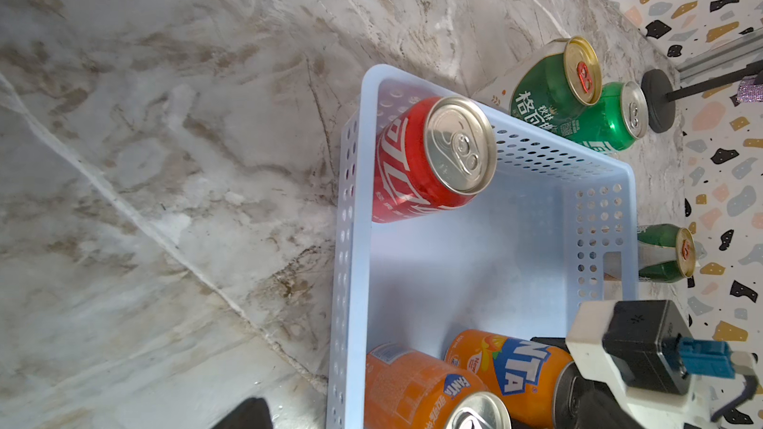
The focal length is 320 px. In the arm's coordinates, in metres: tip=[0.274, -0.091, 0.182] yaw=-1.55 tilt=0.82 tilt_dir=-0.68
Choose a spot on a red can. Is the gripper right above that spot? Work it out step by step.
Red can: pixel (436, 146)
Where the gripper would land: (292, 330)
Error right in the picture ≈ 0.045 m
Error up in the picture ≈ 0.103 m
Picture right, in the arm's axes = (cos(yaw), sin(yaw)) = (cos(-1.55), sin(-1.55)) = (0.021, -1.000)
Picture up, in the arm's axes = (-sin(yaw), cos(yaw)) = (1.000, 0.021)
Move = error right × picture right + error up × picture up = 0.045 × (0.021, -1.000) + 0.103 × (1.000, 0.021) = (0.104, -0.043) m
Goal = tip + move = (0.274, -0.091) + (0.104, -0.043) = (0.378, -0.134) m
Length of the move = √(0.104² + (-0.043)²) = 0.113 m
Lined up (within 0.02 m)? 0.113 ≥ 0.02, so no
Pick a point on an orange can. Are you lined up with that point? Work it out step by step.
Orange can: pixel (434, 416)
Where the gripper would land: (292, 330)
Error right in the picture ≈ 0.051 m
Error up in the picture ≈ -0.034 m
Picture right, in the arm's axes = (cos(yaw), sin(yaw)) = (cos(-1.55), sin(-1.55)) = (0.021, -1.000)
Picture up, in the arm's axes = (-sin(yaw), cos(yaw)) = (1.000, 0.021)
Move = error right × picture right + error up × picture up = 0.051 × (0.021, -1.000) + (-0.034) × (1.000, 0.021) = (-0.033, -0.052) m
Goal = tip + move = (0.274, -0.091) + (-0.033, -0.052) = (0.241, -0.143) m
Length of the move = √((-0.033)² + (-0.052)²) = 0.062 m
Lined up (within 0.02 m)? 0.062 ≥ 0.02, so no
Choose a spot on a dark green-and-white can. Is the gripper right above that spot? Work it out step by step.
Dark green-and-white can: pixel (664, 241)
Where the gripper would land: (292, 330)
Error right in the picture ≈ 0.367 m
Error up in the picture ≈ 0.070 m
Picture right, in the arm's axes = (cos(yaw), sin(yaw)) = (cos(-1.55), sin(-1.55)) = (0.021, -1.000)
Picture up, in the arm's axes = (-sin(yaw), cos(yaw)) = (1.000, 0.021)
Move = error right × picture right + error up × picture up = 0.367 × (0.021, -1.000) + 0.070 × (1.000, 0.021) = (0.078, -0.366) m
Goal = tip + move = (0.274, -0.091) + (0.078, -0.366) = (0.352, -0.457) m
Length of the move = √(0.078² + (-0.366)²) = 0.374 m
Lined up (within 0.02 m)? 0.374 ≥ 0.02, so no
